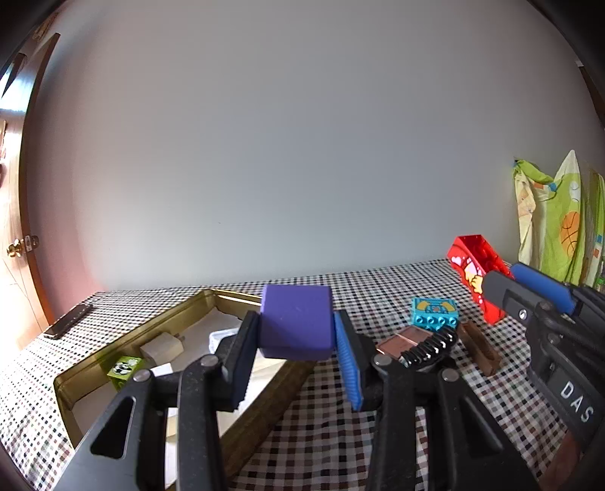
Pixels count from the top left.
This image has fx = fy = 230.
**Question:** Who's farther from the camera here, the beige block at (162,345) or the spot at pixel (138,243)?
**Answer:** the spot at pixel (138,243)

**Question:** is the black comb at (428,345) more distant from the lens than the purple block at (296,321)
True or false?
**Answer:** true

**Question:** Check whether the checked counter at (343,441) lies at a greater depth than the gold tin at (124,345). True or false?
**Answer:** false

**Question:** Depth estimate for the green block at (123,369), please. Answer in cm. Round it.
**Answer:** ~17cm

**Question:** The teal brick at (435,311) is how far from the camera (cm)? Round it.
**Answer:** ~25cm

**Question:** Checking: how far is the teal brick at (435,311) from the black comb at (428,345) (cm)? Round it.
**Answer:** ~8cm

